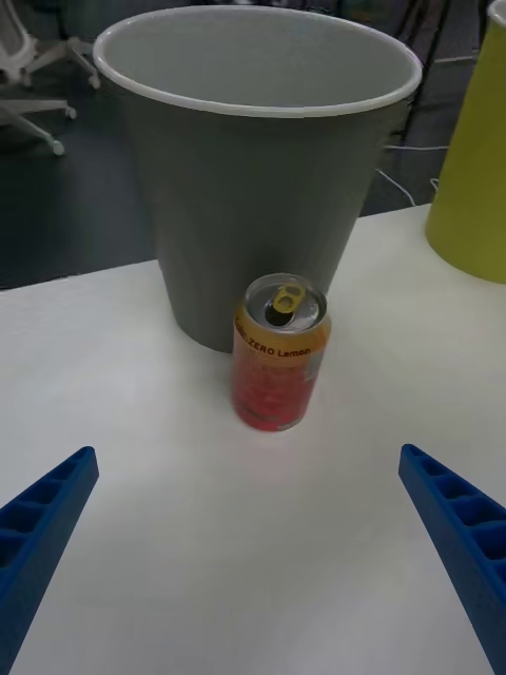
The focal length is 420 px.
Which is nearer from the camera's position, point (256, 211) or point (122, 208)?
point (256, 211)

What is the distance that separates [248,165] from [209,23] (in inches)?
7.05

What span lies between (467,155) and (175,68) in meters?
0.30

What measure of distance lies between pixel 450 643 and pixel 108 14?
358.8 centimetres

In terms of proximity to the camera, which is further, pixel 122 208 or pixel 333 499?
pixel 122 208

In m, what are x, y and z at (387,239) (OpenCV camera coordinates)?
(0.171, -0.126, 0.521)

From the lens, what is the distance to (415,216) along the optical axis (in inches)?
21.92

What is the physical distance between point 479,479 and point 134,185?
183.1 cm

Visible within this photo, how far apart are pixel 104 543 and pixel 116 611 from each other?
1.65 inches

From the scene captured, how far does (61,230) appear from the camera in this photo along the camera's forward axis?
1603 millimetres

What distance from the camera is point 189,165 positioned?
237 millimetres

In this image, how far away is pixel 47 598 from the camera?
0.855ft

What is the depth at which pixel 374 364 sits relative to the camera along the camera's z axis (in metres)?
0.39

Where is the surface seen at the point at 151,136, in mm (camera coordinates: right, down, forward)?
(-57, -116, 234)

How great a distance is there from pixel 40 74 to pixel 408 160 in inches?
90.33

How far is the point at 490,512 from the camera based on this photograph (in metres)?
0.11

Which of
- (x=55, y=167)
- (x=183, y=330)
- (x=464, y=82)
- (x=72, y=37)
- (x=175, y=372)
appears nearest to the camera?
(x=175, y=372)

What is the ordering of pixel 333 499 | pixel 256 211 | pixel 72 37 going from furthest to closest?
pixel 72 37 → pixel 333 499 → pixel 256 211

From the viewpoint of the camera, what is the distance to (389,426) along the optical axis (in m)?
0.35

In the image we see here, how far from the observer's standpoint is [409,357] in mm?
401

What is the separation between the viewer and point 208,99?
0.35m

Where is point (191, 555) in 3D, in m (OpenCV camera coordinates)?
(-0.041, 0.147, 0.280)

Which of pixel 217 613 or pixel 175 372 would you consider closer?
pixel 217 613
